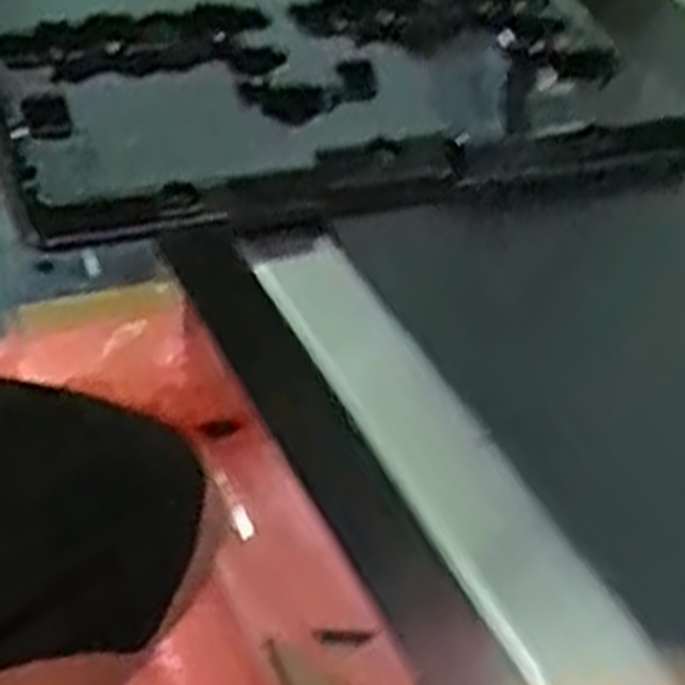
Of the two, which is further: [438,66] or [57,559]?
[57,559]

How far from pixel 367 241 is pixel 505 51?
0.133 metres

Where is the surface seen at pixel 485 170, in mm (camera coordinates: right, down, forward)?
(44, -53, 424)

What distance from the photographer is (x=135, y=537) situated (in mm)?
703

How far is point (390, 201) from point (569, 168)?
0.206 ft

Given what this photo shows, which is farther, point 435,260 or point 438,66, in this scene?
point 438,66

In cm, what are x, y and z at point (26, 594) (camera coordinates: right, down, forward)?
(-16.3, 13.0, 67.6)

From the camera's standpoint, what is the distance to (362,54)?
459 mm

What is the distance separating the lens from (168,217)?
383 mm

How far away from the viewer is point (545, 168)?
1.417 feet

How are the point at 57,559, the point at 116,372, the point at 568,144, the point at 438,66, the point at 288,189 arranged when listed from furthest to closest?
1. the point at 116,372
2. the point at 57,559
3. the point at 438,66
4. the point at 568,144
5. the point at 288,189

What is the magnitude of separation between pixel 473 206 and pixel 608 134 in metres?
0.048

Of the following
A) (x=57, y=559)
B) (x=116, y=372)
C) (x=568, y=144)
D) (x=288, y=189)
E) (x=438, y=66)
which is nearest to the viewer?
(x=288, y=189)

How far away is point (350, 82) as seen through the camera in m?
0.450

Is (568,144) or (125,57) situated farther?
(125,57)

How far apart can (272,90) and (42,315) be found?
1281 mm

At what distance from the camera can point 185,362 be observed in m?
1.502

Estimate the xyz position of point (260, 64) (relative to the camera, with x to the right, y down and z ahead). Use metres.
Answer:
(-0.028, -0.095, 0.465)

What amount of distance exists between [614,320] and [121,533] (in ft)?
1.065

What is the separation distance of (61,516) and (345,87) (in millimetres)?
292

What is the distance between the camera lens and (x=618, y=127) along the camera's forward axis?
434 millimetres

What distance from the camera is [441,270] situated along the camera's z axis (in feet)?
1.425

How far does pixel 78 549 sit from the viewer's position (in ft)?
2.202
